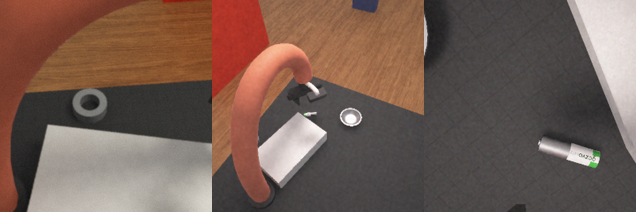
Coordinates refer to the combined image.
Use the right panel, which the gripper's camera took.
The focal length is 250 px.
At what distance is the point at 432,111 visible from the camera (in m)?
0.218

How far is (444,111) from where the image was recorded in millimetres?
217

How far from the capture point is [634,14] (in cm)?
13.1

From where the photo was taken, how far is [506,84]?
205 millimetres

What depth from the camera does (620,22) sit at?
0.435 ft

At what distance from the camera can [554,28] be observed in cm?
19.1

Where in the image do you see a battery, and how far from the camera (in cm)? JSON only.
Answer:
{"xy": [569, 151], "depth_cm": 19.4}

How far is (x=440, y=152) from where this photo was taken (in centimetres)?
22.5
